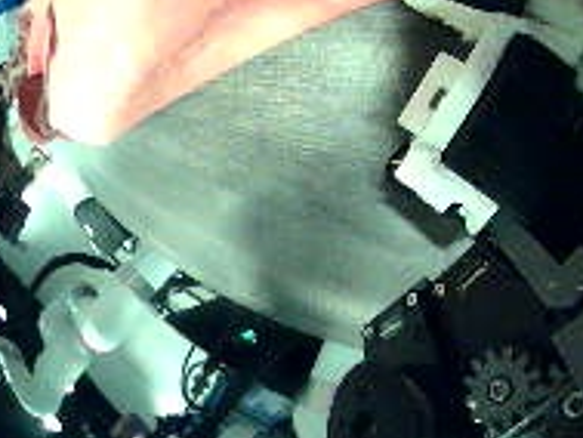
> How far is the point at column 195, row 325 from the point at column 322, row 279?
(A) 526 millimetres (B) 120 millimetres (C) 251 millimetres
(A) 526 millimetres
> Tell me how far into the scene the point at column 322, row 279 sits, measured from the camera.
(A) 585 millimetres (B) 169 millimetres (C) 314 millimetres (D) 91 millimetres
(B) 169 millimetres
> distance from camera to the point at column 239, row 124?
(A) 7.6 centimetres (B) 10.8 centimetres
(B) 10.8 centimetres
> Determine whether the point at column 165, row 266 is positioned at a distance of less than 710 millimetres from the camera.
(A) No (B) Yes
(B) Yes
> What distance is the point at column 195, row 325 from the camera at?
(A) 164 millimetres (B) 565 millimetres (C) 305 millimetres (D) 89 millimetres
(B) 565 millimetres
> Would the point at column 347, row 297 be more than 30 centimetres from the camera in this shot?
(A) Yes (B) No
(B) No
